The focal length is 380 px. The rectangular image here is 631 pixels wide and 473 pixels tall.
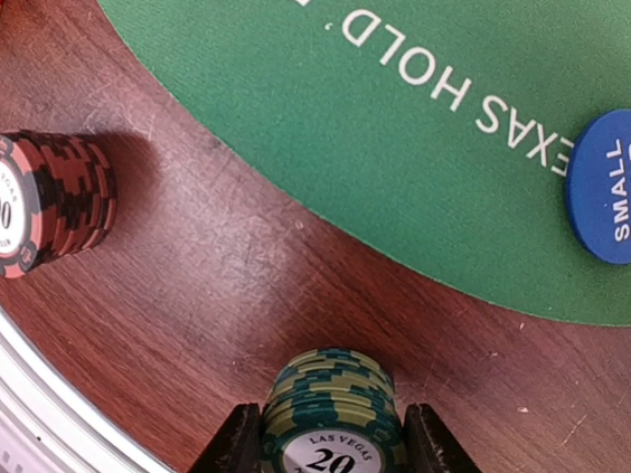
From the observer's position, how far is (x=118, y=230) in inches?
4.38

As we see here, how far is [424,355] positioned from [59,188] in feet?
0.38

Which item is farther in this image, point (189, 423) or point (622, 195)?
point (189, 423)

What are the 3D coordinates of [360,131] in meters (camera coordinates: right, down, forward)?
(0.012, -0.027, 0.096)

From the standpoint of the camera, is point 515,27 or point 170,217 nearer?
point 515,27

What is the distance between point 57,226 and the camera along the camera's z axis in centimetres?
8.3

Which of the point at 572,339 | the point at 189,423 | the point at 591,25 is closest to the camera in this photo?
the point at 591,25

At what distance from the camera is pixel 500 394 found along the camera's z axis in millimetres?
112

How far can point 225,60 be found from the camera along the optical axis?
95 mm

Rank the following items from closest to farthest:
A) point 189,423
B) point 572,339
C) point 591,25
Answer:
1. point 591,25
2. point 572,339
3. point 189,423

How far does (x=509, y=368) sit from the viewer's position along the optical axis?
0.11 meters

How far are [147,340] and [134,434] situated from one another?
0.169ft

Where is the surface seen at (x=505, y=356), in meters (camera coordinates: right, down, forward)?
(0.061, 0.039, 0.109)

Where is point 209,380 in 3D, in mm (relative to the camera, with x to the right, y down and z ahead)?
(-36, 49, 121)

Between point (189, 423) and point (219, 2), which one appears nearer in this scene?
point (219, 2)

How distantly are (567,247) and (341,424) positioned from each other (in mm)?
82

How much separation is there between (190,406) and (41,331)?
0.232ft

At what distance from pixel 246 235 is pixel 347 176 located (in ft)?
0.11

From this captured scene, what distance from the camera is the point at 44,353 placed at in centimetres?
12.8

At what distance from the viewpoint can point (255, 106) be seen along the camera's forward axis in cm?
9.7

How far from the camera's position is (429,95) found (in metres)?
0.09

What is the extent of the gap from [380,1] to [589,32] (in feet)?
0.21

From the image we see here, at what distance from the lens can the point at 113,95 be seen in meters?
0.10
